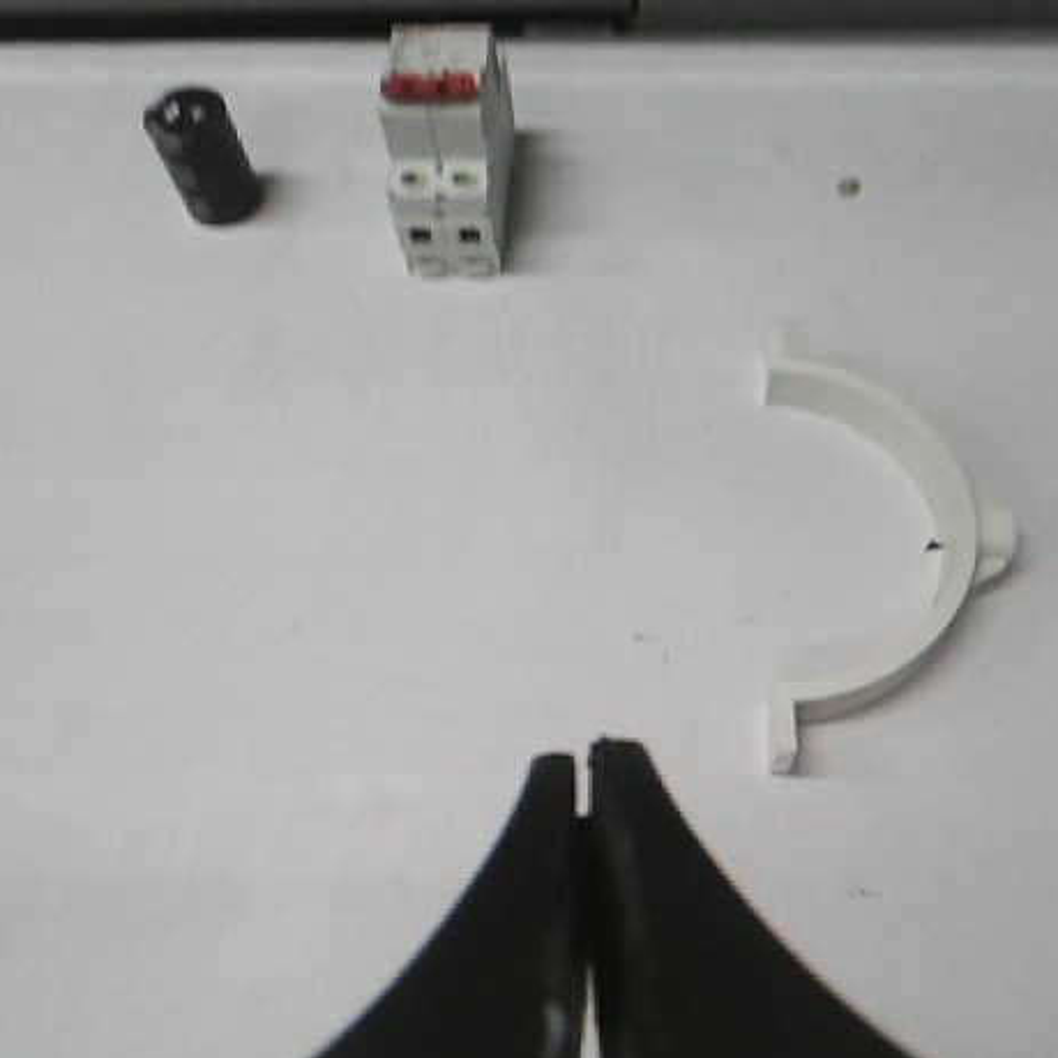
- the black cylinder_width: 2.7 cm
- the black cylinder observed depth: 40.3 cm
